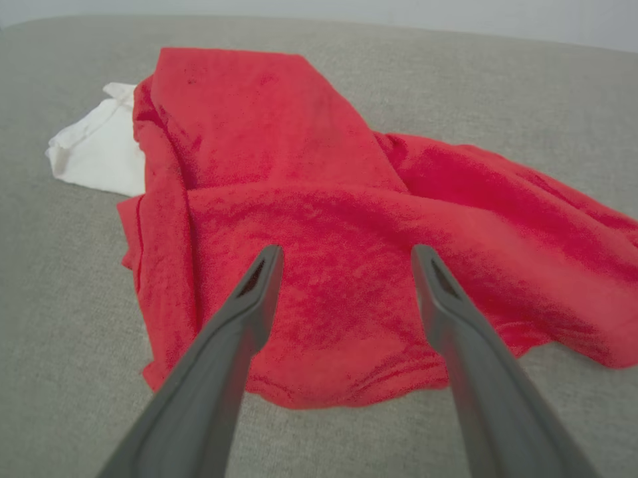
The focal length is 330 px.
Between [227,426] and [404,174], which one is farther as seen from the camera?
[404,174]

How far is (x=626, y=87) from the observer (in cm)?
26.2

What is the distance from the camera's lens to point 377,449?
152mm

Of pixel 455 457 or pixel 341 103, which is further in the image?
pixel 341 103

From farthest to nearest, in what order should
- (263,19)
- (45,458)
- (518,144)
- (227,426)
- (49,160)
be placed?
(263,19), (49,160), (518,144), (45,458), (227,426)

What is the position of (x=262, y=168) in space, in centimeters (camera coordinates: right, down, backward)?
(-3.0, -3.8, -17.6)

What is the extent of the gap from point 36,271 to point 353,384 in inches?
8.72

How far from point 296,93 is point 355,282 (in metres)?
0.114

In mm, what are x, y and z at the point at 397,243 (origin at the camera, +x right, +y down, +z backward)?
(39, 2, -159)

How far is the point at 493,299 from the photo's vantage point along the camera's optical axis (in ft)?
0.506

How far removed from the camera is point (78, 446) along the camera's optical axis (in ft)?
0.576

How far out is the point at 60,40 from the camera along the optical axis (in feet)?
1.409

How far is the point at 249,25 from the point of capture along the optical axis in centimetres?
39.5

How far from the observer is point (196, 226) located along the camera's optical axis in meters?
0.173

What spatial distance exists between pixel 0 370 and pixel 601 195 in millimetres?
393

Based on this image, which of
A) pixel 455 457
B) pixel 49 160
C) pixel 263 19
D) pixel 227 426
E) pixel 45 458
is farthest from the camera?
pixel 263 19

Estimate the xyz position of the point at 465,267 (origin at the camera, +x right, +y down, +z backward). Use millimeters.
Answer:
(70, 13, -150)

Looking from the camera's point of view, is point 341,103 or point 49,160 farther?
point 49,160

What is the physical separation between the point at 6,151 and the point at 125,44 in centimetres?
18.9

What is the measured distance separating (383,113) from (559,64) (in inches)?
7.68

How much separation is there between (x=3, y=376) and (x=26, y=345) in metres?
0.021

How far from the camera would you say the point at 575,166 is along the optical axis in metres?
0.212

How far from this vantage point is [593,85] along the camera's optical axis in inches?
10.47
